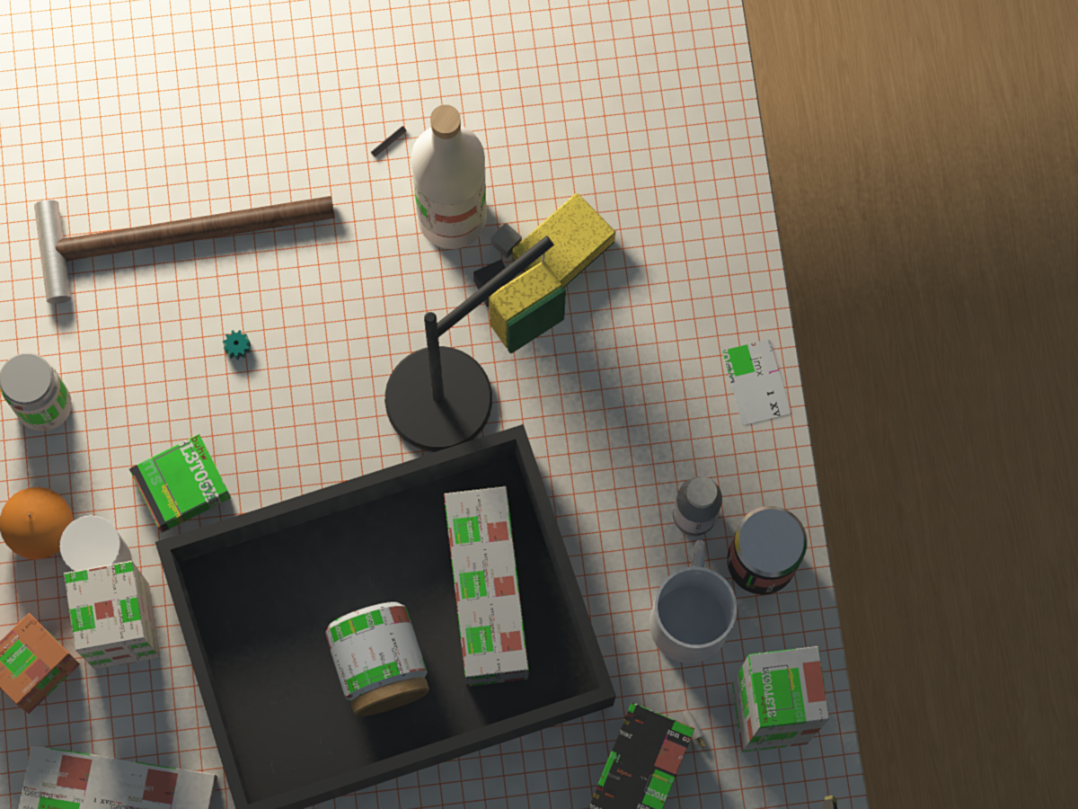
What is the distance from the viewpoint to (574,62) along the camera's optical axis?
293.4 centimetres

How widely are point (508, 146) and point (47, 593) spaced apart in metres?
0.696

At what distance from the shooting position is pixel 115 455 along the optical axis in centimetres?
281.8

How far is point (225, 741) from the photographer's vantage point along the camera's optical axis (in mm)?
2668

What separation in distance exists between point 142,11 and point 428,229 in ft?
1.382

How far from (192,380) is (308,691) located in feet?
1.185

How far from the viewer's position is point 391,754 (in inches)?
107.82

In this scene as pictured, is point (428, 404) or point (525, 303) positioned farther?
point (428, 404)

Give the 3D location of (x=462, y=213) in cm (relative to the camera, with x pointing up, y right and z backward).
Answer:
(20.0, -8.1, -276.8)

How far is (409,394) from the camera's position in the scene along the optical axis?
2823 millimetres

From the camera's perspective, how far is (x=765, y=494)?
9.234ft

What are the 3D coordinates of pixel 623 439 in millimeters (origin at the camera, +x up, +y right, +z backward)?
(-37, 91, -2828)

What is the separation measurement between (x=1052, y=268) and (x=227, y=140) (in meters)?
1.251

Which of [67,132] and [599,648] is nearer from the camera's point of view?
[599,648]

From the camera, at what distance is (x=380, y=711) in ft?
8.965

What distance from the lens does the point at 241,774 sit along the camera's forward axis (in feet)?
8.879
